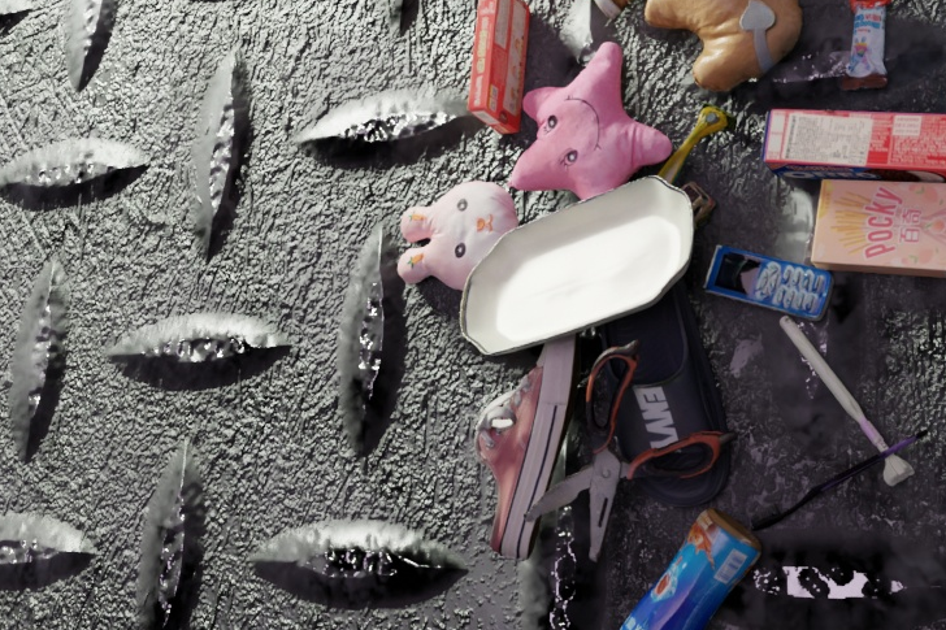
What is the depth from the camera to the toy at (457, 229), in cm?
129.2
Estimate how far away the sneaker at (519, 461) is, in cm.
117.7
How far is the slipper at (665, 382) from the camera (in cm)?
114.2
